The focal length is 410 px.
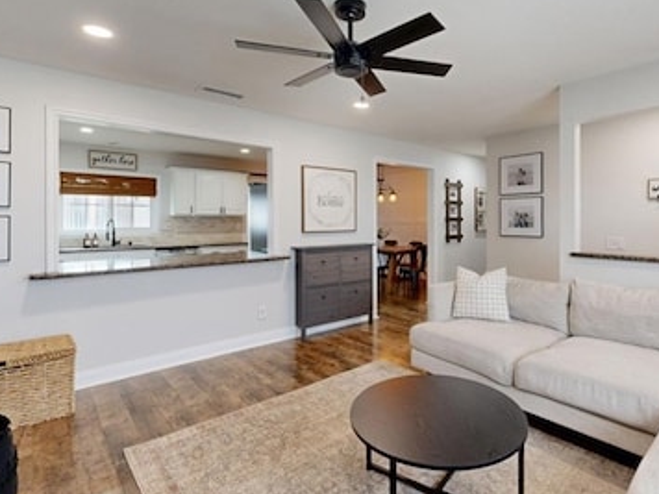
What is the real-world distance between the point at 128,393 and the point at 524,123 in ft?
15.4

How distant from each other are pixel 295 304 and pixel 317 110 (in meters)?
2.09

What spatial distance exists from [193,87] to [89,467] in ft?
9.09

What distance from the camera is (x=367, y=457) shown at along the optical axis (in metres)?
2.18

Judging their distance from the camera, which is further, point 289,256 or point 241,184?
point 241,184

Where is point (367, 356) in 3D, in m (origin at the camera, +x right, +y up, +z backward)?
(0.41, -1.00, -3.90)

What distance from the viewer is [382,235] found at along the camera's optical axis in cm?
851

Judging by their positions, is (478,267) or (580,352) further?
(478,267)

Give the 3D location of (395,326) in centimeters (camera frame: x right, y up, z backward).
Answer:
(84, -93, -489)

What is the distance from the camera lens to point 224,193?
717 centimetres

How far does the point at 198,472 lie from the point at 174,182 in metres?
5.29

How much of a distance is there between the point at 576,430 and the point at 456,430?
0.99 meters

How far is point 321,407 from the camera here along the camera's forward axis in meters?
2.88

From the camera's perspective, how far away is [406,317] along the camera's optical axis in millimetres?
5302

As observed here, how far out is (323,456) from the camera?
232cm

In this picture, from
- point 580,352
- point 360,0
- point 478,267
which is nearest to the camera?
point 360,0

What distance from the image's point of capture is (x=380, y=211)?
8.79m

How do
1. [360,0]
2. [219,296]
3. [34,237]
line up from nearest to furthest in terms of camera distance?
[360,0] < [34,237] < [219,296]

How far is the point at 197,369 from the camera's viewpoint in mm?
3788

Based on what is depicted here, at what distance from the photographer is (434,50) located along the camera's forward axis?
2567mm

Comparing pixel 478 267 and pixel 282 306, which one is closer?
pixel 282 306

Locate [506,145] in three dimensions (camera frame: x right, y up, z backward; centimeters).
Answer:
(244, 139, -518)

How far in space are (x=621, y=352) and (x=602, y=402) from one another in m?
0.49
